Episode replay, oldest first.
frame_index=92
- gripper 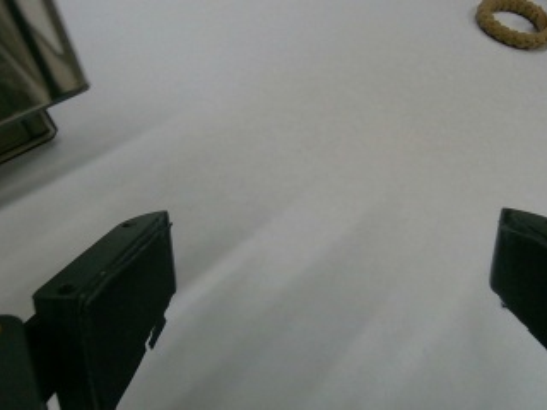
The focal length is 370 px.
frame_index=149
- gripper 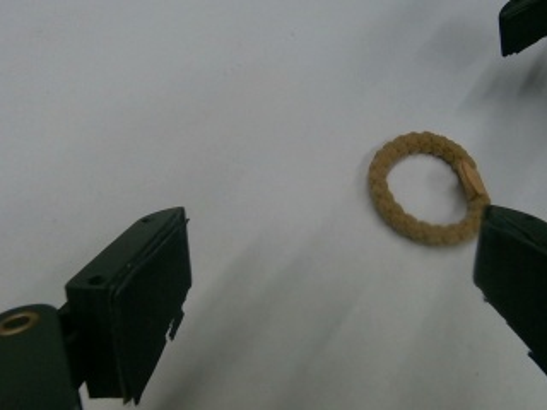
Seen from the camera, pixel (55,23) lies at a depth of 19.7 centimeters.
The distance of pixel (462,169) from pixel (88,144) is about 16.3 centimeters.
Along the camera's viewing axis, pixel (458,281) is 14.1 centimeters out.
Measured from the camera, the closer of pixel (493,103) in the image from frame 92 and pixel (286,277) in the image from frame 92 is pixel (286,277) in the image from frame 92.
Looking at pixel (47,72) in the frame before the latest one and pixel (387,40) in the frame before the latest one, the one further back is pixel (387,40) in the frame before the latest one.
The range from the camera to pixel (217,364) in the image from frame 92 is 11.8 centimeters.
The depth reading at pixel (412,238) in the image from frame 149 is 14.6 centimeters.
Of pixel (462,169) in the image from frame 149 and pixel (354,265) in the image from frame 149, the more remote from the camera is pixel (462,169) in the image from frame 149.
